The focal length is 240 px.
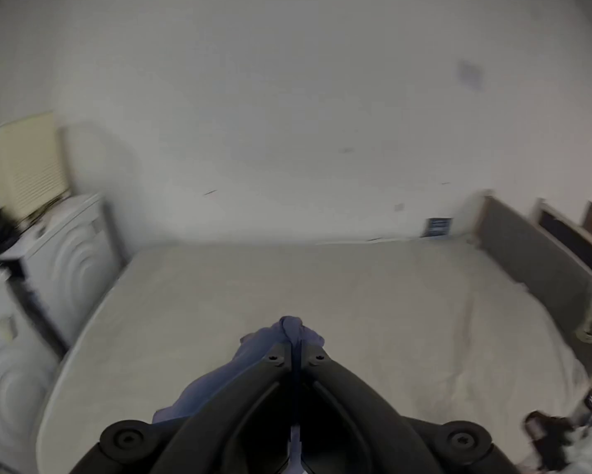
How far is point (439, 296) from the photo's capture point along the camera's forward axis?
2.761ft

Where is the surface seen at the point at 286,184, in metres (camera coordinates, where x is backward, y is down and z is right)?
(-1.105, -0.249, -0.046)

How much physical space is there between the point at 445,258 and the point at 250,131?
3.769 ft

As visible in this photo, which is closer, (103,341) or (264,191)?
(103,341)

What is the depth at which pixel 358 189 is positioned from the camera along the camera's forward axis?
114.1cm

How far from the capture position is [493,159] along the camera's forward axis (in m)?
1.077

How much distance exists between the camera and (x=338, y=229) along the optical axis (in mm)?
1239

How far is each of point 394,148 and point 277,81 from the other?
62.8cm

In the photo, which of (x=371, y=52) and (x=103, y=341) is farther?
(x=371, y=52)

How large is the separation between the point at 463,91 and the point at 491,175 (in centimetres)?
56.7

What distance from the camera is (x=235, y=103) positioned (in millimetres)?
904

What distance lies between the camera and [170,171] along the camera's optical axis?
1022 mm

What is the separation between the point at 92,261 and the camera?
0.854 m

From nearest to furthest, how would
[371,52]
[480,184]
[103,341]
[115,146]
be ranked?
[103,341], [371,52], [115,146], [480,184]

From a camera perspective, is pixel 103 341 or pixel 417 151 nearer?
pixel 103 341

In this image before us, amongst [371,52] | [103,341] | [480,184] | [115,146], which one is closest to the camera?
[103,341]

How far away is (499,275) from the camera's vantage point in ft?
2.994

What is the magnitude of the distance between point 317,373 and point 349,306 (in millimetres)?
786

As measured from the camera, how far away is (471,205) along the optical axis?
122.5 cm

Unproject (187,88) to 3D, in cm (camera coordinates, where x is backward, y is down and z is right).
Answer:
(-84.3, -66.1, -47.7)

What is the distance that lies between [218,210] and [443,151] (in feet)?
4.020

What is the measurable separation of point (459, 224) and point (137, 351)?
1.769m

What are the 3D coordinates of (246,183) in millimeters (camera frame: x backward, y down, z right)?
(-1087, -255, -232)
